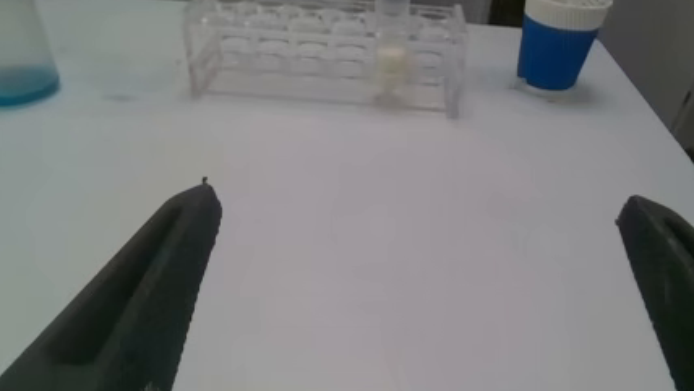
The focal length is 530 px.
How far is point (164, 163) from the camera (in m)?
0.392
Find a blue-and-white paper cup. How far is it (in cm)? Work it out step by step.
Location: (568, 5)
Endpoints: (523, 32), (593, 39)
Size in pixels = sqrt((593 - 523)^2 + (39 - 32)^2) = 70 px
Actual size: about 6.4 cm
Distance = focal length * actual size / size in pixels = 530 * 6.4 / 70 = 48.5 cm
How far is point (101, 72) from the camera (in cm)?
49.7
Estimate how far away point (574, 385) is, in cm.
26.9
